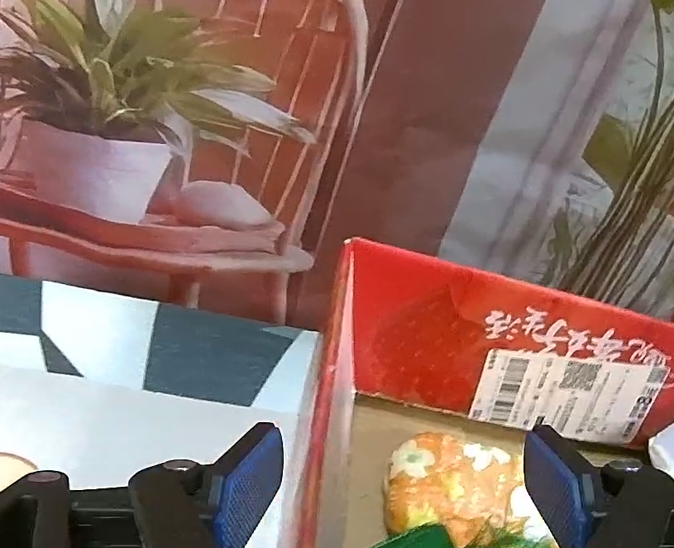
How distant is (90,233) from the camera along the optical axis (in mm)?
556

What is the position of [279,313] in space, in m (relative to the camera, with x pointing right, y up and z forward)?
(-0.059, -0.039, 0.621)

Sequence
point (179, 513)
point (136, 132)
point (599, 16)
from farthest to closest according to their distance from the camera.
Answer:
point (136, 132), point (599, 16), point (179, 513)

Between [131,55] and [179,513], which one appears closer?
[179,513]

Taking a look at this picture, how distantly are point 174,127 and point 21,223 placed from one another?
19.6 centimetres

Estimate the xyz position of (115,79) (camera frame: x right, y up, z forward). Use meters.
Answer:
(-0.185, 0.159, 0.467)

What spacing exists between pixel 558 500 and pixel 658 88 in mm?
474

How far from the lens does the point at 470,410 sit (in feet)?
1.291

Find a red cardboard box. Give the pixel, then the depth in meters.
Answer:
[413, 328], 0.363 meters

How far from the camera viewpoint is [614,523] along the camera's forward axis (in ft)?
0.251

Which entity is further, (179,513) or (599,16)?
(599,16)

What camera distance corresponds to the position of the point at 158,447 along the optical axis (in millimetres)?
346

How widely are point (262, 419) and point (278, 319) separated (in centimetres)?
24.8

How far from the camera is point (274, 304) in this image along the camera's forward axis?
615mm

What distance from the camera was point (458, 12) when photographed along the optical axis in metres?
0.435

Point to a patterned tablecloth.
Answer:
(98, 328)

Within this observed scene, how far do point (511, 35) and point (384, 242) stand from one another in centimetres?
22.3

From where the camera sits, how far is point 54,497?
0.273 ft

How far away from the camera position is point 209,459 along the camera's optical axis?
1.146 feet
